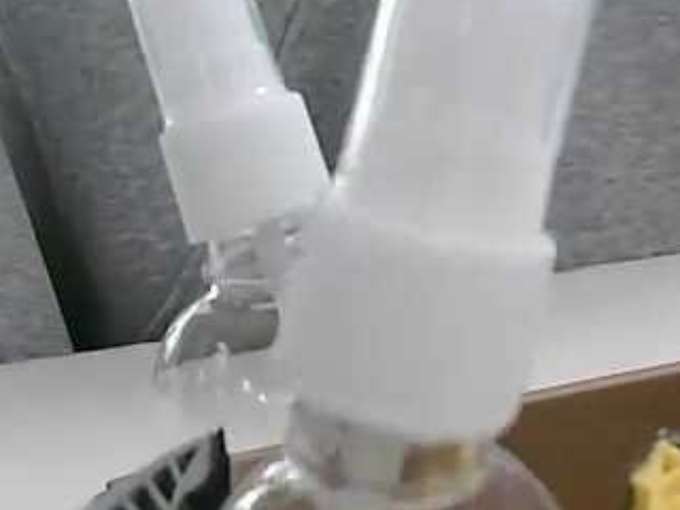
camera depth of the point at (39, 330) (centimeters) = 39.5
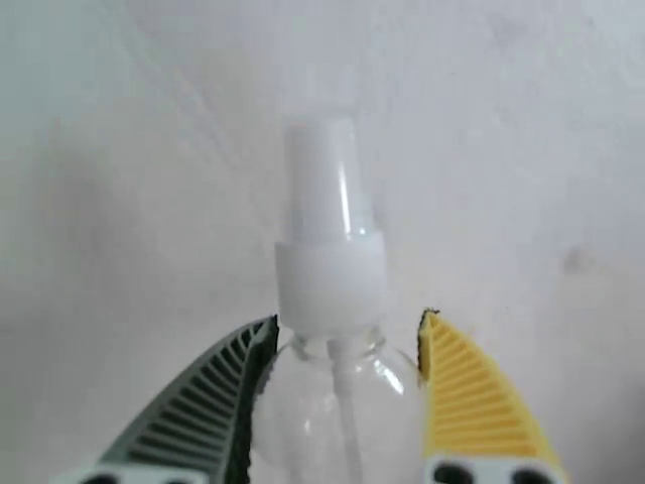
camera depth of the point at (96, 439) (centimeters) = 16.3
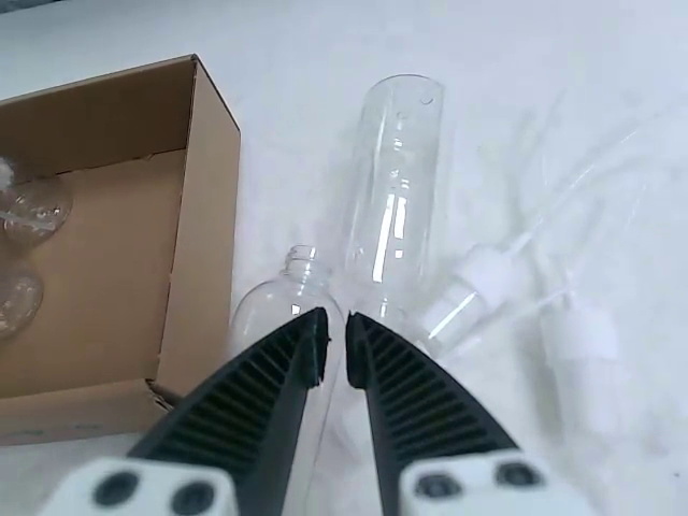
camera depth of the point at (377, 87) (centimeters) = 26.5
